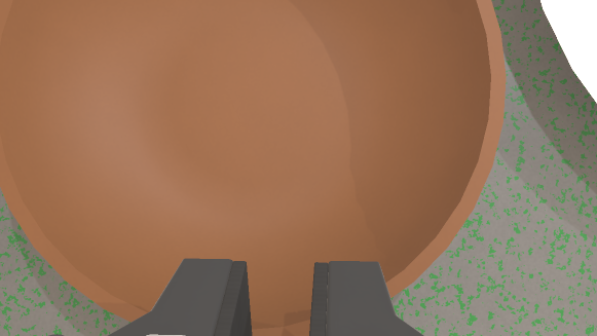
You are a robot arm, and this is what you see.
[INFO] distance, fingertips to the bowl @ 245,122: 53 mm
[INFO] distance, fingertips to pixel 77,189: 57 mm
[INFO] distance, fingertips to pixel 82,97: 70 mm
